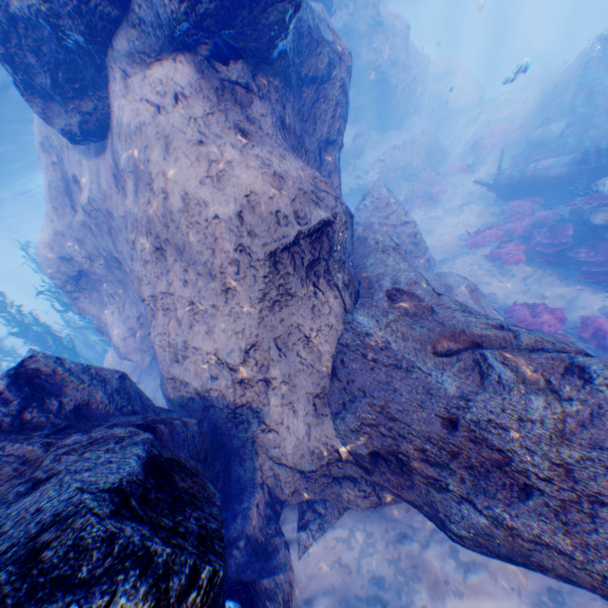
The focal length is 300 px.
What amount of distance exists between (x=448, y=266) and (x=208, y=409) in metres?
10.9

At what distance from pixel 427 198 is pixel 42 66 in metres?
17.7

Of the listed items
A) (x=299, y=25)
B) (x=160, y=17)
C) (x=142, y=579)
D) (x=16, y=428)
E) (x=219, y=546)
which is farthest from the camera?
(x=299, y=25)

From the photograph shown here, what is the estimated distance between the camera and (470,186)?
17734 millimetres

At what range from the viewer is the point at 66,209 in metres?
9.05

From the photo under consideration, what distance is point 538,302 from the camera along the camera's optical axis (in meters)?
9.85

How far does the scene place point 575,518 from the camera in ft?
9.71

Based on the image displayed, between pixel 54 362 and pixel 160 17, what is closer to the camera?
pixel 54 362

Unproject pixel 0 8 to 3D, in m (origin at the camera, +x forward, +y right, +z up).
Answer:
(4.71, -4.70, 4.59)

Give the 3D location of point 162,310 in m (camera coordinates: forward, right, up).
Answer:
(5.21, -2.42, -0.11)

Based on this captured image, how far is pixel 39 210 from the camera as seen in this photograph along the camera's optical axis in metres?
33.6

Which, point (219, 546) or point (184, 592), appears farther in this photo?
point (219, 546)

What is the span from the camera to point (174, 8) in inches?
175

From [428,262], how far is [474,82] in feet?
80.3

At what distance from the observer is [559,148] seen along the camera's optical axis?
13.2m

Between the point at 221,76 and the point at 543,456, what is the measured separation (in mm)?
7032

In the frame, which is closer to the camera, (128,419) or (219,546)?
(219,546)

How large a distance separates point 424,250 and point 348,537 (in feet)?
31.7

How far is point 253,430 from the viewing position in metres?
5.04

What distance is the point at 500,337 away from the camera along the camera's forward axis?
4.11 meters

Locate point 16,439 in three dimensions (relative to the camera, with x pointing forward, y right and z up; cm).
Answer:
(301, -284, -134)

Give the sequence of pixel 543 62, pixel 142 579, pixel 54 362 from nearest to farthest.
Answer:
pixel 142 579 < pixel 54 362 < pixel 543 62

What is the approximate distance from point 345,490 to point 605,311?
9354mm
